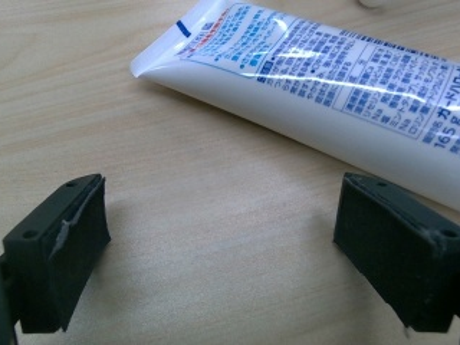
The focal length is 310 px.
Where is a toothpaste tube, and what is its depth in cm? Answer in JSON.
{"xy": [387, 105], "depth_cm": 9.4}
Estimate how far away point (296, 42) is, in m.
0.109
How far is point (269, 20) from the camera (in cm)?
12.0
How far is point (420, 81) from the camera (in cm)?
9.3
